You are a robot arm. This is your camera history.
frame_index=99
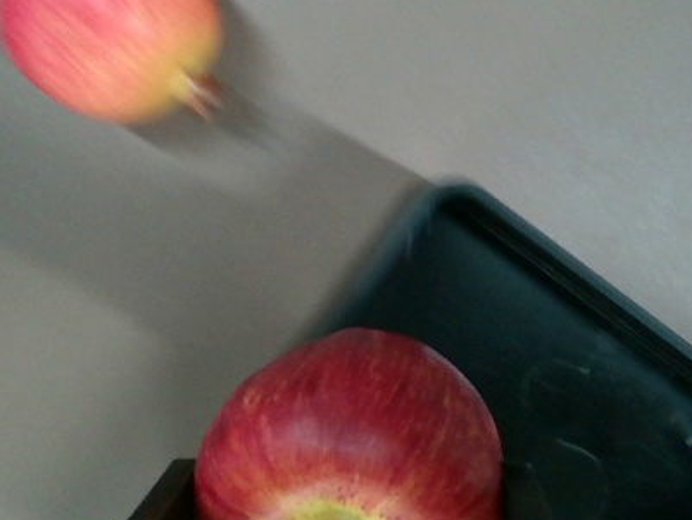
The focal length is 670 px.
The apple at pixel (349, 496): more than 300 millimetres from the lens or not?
no
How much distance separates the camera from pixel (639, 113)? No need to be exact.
around 298 millimetres
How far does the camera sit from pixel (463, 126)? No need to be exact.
around 302 millimetres
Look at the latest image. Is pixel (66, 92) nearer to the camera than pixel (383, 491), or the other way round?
pixel (383, 491)
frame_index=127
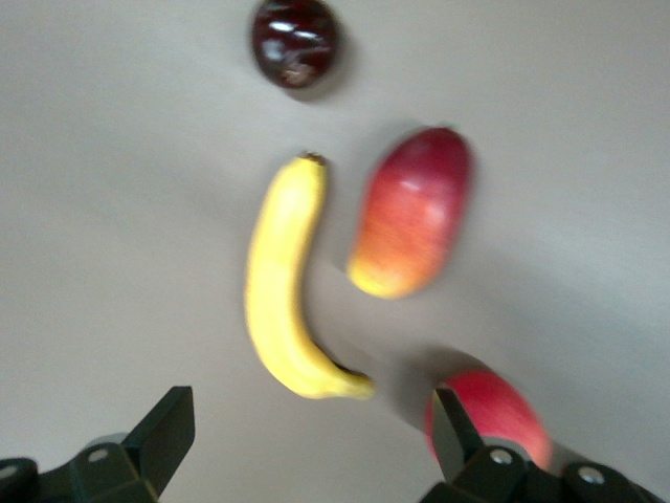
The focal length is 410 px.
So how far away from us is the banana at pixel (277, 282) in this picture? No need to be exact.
around 292 millimetres
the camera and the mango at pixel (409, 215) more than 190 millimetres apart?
yes
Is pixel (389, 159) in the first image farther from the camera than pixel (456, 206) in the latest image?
yes
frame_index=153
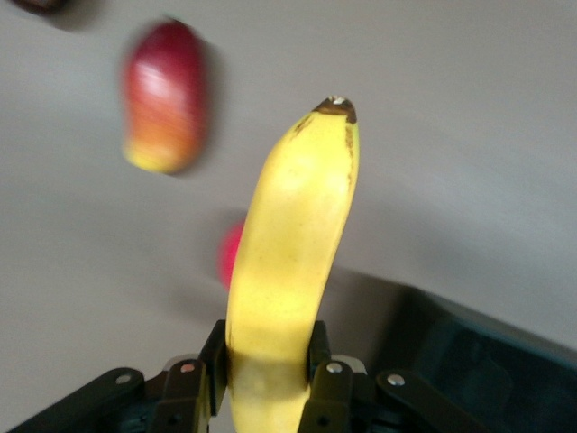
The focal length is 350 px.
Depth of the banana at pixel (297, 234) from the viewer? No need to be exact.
around 115 millimetres
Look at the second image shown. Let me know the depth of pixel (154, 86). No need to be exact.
around 315 millimetres
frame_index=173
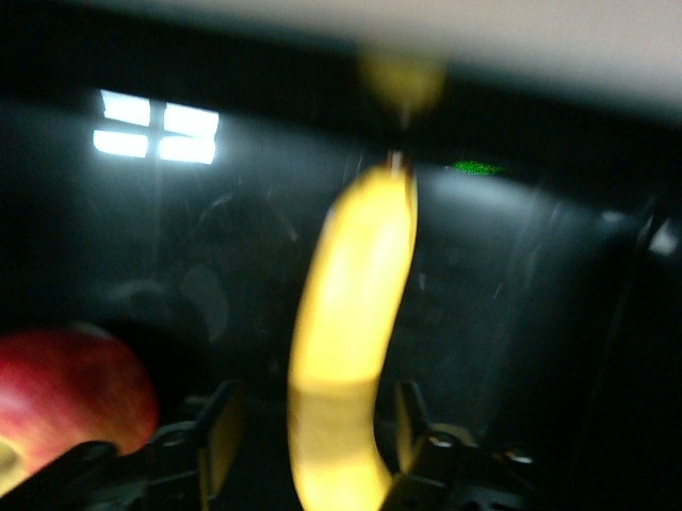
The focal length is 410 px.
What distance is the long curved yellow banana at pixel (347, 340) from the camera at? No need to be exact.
around 148 millimetres
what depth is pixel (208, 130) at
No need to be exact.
around 180 millimetres
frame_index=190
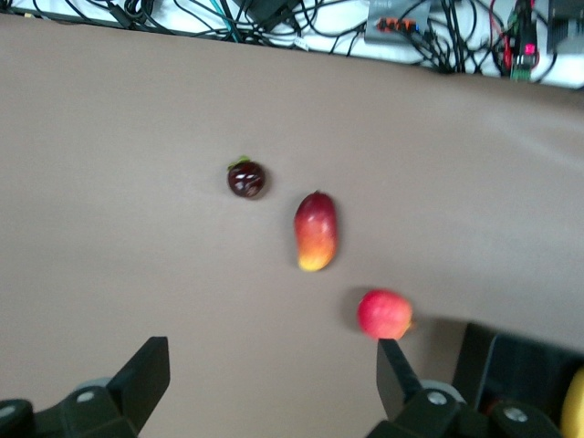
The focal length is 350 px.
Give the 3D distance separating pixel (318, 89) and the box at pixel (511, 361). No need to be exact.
around 535 millimetres
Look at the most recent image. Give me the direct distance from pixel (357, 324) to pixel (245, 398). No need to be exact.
around 224 millimetres
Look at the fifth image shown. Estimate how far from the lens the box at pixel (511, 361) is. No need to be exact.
around 551 millimetres
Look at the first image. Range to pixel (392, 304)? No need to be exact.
around 320 millimetres
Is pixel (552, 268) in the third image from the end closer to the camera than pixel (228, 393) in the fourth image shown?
no
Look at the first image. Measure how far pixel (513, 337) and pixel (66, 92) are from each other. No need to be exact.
around 220 millimetres
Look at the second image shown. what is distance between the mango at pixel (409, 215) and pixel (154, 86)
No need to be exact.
around 226 millimetres
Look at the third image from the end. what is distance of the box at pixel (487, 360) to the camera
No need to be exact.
around 356 millimetres
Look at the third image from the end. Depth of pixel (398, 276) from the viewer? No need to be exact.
around 343 millimetres
